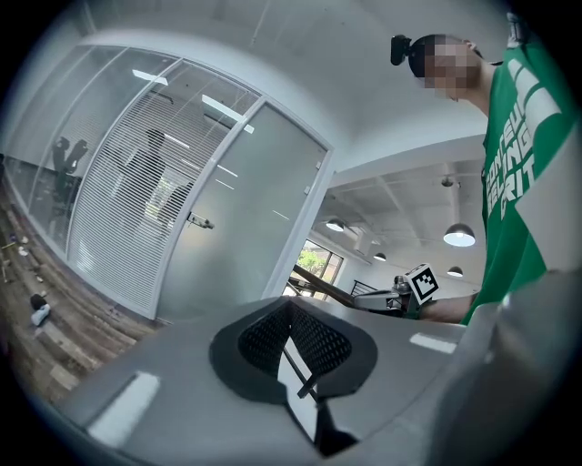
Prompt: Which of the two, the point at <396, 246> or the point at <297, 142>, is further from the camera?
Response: point at <396, 246>

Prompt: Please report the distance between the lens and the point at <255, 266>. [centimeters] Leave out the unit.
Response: 112.8

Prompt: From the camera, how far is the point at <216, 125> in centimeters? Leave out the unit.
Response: 85.2

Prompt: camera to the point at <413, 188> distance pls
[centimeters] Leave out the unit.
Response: 225.1

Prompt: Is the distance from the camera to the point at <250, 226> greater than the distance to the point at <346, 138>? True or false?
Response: false

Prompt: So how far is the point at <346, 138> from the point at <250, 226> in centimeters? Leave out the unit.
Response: 147.0

